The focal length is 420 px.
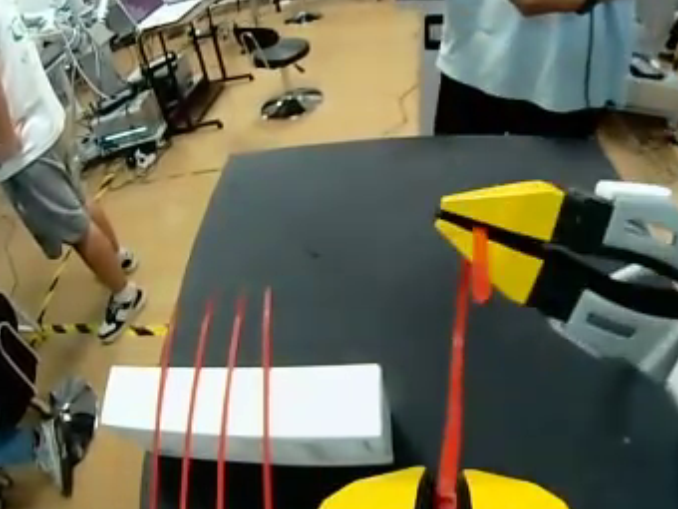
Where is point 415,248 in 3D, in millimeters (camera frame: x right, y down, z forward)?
(101, -8, 553)

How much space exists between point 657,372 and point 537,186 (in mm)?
105

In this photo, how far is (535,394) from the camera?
1.299 feet

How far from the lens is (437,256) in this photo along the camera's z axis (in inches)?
21.25

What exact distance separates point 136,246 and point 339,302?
170.0cm

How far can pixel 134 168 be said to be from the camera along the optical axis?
7.724 ft

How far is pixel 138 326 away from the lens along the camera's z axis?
1.579m

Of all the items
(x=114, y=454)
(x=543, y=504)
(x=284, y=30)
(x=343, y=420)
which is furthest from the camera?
(x=284, y=30)

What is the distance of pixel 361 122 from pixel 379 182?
1675mm

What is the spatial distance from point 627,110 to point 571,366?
2.174 metres

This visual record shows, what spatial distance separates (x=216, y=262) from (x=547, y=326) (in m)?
0.455

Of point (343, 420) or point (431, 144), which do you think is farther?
point (431, 144)

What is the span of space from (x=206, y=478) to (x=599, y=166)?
0.741 meters

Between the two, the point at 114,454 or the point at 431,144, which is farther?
the point at 114,454

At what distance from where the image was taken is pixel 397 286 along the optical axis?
51.9 cm

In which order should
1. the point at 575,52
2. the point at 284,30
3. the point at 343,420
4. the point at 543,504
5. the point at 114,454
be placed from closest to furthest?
the point at 543,504 → the point at 343,420 → the point at 575,52 → the point at 114,454 → the point at 284,30

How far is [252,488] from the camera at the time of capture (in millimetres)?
388

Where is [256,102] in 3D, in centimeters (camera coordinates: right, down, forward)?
(-56.9, -96.1, 257.3)

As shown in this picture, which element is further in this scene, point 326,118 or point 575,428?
point 326,118

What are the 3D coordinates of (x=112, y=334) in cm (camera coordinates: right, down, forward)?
(-95.0, 29.2, 154.0)

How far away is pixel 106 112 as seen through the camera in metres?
2.265

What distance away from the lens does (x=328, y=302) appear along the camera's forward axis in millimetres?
522

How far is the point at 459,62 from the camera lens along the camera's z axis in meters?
0.740
